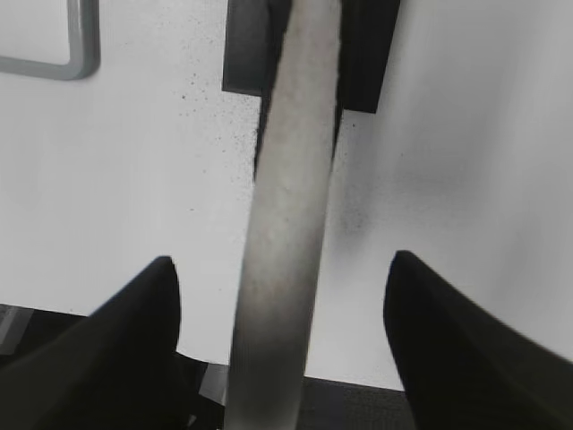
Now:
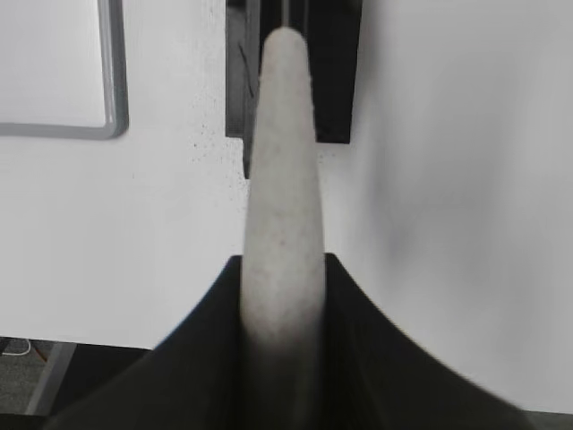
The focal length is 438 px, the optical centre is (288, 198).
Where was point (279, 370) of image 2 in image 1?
moved
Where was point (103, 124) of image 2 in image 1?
[66, 62]
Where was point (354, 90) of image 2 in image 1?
[391, 46]
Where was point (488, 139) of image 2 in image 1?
[544, 122]
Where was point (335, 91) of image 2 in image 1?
[367, 45]
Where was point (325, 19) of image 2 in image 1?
out of view
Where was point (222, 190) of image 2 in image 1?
[214, 155]
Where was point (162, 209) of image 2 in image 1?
[140, 171]
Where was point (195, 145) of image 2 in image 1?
[184, 97]
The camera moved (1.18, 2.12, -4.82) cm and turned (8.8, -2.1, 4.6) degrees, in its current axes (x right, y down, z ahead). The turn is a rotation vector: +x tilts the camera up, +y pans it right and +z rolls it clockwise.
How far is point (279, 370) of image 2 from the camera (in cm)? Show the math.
Match in image 1: it moved, so can't triangulate
Estimated depth: about 8.5 cm
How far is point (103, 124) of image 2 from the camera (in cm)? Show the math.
Match in image 1: (66, 62)
Lens distortion: small
Corrected for the turn = (66, 62) rotated by (-8.8, 2.1, -4.6) degrees = (85, 151)
Disparity in y = 151 - 124 = 27 px
Pixels from centre = 151 - 198 = -47 px
Depth = (focal length * move down - pixels from centre * move ahead) / disparity = (438 * 2.12 - (-47) * (-4.82)) / 27 = (928.56 - 226.54) / 27 = 702.02 / 27 = 26.0 cm
